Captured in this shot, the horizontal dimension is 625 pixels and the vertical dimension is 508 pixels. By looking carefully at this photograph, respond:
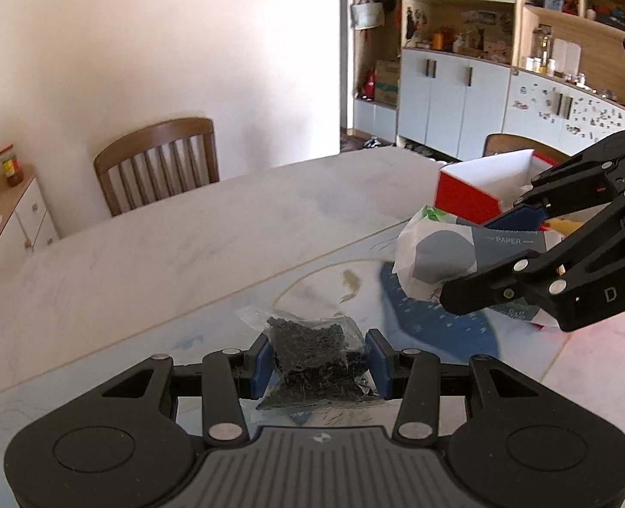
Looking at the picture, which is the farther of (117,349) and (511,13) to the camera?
(511,13)

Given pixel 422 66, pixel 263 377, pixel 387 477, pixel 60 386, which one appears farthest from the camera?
pixel 422 66

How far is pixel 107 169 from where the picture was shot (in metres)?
0.85

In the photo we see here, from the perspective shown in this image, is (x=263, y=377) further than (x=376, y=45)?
No

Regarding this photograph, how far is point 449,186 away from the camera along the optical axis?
1.177ft

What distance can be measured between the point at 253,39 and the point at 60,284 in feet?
3.44

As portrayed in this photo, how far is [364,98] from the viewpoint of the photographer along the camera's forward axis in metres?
2.78

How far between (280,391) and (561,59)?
238.9cm

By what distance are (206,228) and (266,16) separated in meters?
0.97

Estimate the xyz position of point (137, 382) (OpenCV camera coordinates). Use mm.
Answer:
(-51, 37, 79)

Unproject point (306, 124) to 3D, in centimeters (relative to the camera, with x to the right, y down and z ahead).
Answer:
(-2.7, -55.3, 131.0)

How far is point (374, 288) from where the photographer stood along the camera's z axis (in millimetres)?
360

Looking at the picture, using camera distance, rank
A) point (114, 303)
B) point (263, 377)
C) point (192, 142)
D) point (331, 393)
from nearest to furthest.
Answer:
point (263, 377)
point (331, 393)
point (114, 303)
point (192, 142)

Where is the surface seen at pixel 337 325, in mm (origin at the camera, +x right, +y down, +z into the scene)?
(11, 32, 142)

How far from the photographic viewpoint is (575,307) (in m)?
0.08

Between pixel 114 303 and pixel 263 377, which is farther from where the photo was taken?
pixel 114 303

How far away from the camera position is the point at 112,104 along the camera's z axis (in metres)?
0.85

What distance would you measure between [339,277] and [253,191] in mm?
261

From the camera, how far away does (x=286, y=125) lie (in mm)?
1265

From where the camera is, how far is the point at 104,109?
2.770ft

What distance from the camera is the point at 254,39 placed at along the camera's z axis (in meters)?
0.99

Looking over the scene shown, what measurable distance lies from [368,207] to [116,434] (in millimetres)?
485

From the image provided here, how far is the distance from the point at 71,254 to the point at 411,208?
1.850 ft
